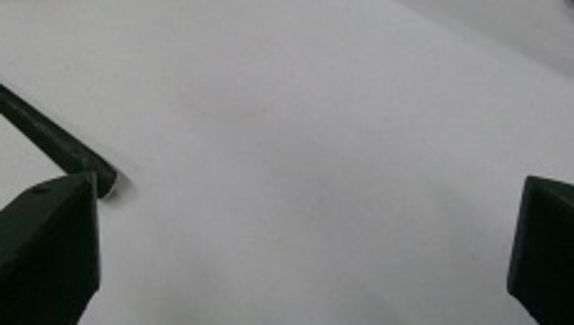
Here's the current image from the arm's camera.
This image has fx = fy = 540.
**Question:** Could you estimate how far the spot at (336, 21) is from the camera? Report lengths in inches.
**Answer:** around 7.6 inches

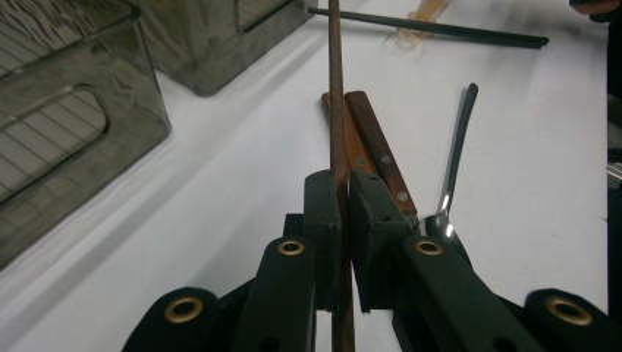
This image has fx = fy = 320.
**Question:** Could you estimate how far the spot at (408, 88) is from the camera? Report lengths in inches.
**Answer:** around 9.9 inches

